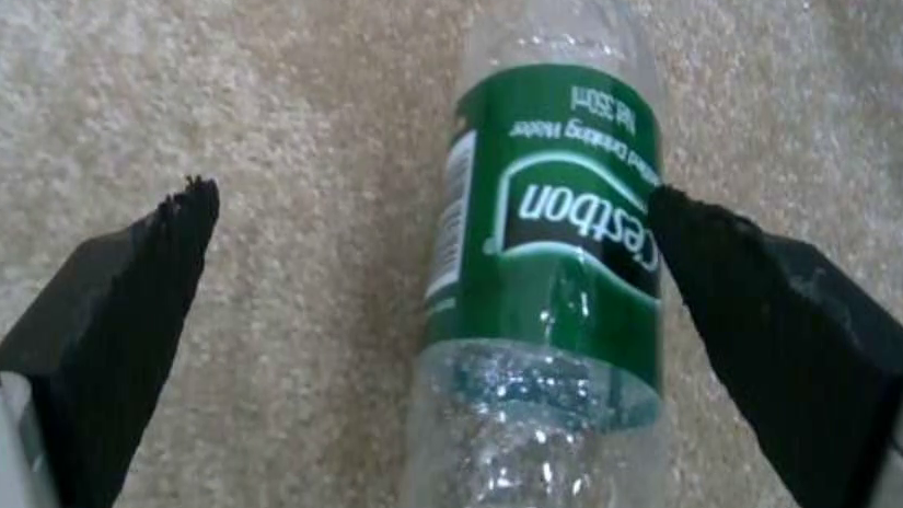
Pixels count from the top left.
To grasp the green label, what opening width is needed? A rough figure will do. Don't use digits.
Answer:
Five centimetres
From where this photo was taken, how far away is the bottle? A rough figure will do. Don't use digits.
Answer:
Eleven centimetres
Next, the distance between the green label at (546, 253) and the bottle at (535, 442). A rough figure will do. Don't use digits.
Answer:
Three centimetres
